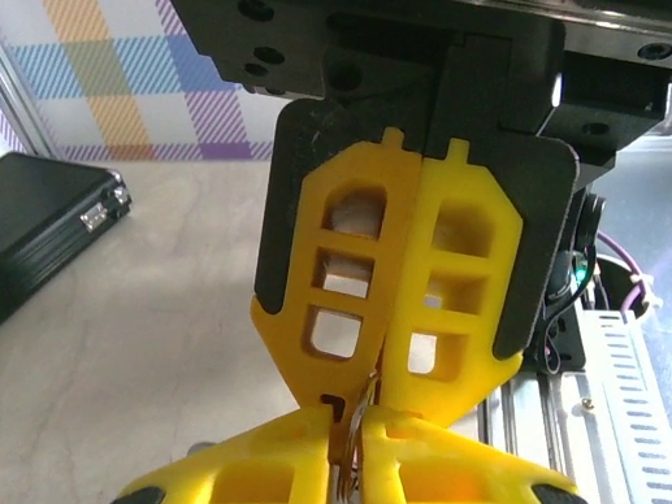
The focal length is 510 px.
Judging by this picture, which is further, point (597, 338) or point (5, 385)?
point (5, 385)

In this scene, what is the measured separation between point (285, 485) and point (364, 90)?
6.8 centimetres

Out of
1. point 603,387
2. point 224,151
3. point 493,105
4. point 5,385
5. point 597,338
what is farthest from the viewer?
point 224,151

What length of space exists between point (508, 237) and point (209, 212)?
604mm

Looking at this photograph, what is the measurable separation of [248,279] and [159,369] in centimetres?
13.1

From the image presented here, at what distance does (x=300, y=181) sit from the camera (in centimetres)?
9.1

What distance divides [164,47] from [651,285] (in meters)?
0.699

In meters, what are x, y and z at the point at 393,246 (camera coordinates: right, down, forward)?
(0.010, -0.001, 0.089)

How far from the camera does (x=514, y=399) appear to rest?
0.410 meters

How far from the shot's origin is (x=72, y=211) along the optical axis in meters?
0.589

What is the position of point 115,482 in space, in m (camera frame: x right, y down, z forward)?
(-0.171, 0.178, 0.397)

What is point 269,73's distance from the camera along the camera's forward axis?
11.1 centimetres

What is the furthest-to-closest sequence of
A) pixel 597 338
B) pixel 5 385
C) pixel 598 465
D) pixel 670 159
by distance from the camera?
pixel 670 159 > pixel 5 385 > pixel 597 338 > pixel 598 465

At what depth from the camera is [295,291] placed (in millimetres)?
93

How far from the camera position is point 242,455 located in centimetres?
7.3

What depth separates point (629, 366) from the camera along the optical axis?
0.419 meters

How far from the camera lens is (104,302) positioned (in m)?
0.553

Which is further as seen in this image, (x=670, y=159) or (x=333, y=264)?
(x=670, y=159)

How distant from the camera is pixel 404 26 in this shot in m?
0.088

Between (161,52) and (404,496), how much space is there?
808mm

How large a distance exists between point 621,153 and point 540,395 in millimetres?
399

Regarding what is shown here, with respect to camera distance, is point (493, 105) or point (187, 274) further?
point (187, 274)

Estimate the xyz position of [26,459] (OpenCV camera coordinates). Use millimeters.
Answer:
(-254, 170, 420)
